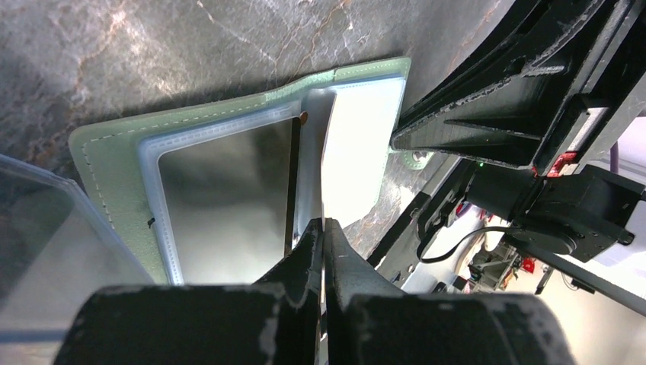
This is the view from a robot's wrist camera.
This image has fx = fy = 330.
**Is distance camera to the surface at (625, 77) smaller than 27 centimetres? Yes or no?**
Yes.

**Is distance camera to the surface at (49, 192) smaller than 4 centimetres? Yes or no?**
No.

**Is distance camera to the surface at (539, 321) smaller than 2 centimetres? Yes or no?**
No.

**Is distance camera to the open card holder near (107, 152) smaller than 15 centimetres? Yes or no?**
Yes.

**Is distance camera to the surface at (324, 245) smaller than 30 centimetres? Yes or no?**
Yes.

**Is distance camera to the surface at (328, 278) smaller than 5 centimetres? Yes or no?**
No.

